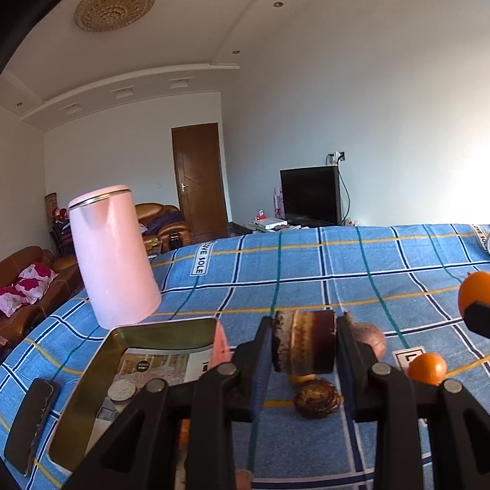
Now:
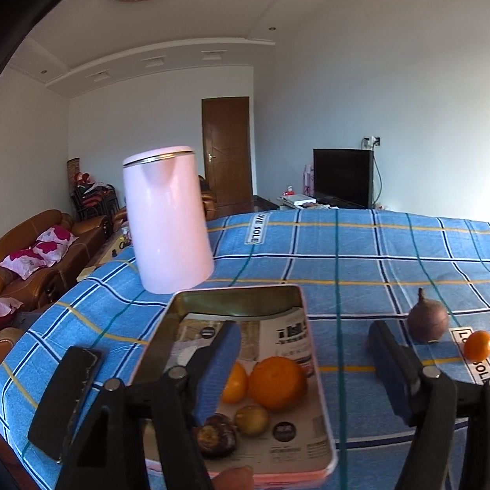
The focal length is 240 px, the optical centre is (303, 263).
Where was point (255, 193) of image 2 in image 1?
[230, 220]
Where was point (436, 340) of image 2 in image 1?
hidden
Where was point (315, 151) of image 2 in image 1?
[282, 172]
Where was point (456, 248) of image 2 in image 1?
[413, 257]
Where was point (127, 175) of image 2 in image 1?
[71, 218]
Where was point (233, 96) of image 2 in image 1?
[202, 124]
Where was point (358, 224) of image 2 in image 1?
[302, 245]
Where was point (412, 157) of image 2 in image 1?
[377, 168]
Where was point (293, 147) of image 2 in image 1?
[262, 170]
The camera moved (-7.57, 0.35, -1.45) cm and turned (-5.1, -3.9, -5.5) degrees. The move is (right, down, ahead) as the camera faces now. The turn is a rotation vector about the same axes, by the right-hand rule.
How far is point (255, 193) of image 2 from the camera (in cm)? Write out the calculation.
In image 1: (230, 220)
Lens distortion: small
Corrected for the turn = (230, 220) rotated by (5.1, 3.9, 5.5) degrees = (252, 192)
Disparity in x = 252 - 255 = -3 px, too small to triangulate
Estimated depth ≈ 449.6 cm
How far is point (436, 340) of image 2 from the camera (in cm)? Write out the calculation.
In image 1: hidden, so can't triangulate
Estimated depth ≈ 22.5 cm
